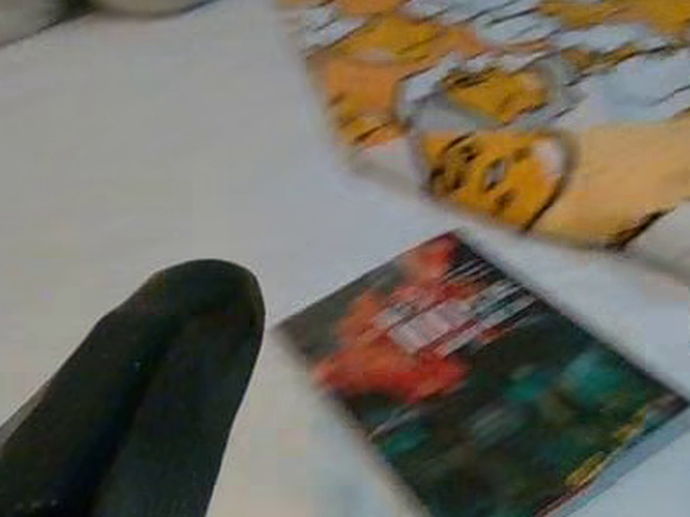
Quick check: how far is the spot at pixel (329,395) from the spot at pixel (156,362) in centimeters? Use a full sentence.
The spot at pixel (329,395) and the spot at pixel (156,362) sit about 31.9 centimeters from each other.
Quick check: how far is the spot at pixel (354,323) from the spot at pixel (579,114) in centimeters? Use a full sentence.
The spot at pixel (354,323) and the spot at pixel (579,114) sit about 29.7 centimeters from each other.
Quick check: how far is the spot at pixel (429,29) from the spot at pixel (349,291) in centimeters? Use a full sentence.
The spot at pixel (429,29) and the spot at pixel (349,291) sit about 47.3 centimeters from each other.
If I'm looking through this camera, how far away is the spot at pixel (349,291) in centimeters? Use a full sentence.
Measured from the camera, the spot at pixel (349,291) is 45.6 centimeters away.
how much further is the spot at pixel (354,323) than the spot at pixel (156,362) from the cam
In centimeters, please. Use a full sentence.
Depth-wise, the spot at pixel (354,323) exceeds the spot at pixel (156,362) by 35.6 centimeters.
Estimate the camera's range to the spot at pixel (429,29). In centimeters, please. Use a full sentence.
The camera is separated from the spot at pixel (429,29) by 81.7 centimeters.
